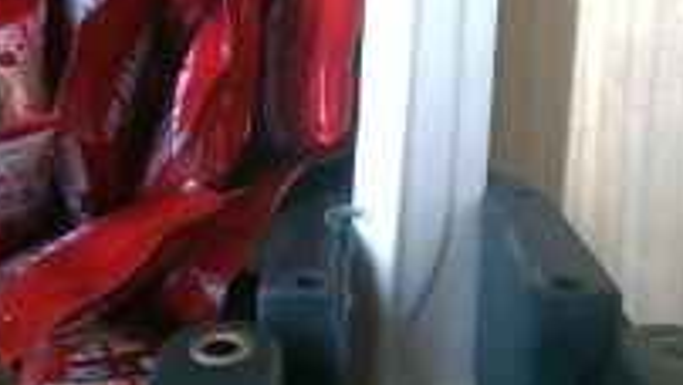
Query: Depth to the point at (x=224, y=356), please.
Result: 7.4 cm
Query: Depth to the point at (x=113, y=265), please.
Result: 9.8 cm
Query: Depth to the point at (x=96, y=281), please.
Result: 9.8 cm
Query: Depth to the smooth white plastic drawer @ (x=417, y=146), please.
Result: 9.0 cm
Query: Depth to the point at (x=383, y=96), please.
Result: 9.1 cm
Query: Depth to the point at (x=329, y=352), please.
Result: 7.8 cm
